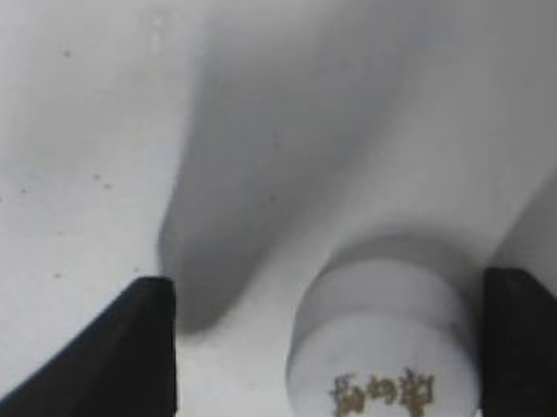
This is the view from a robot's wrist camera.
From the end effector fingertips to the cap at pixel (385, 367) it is 0.6 in.
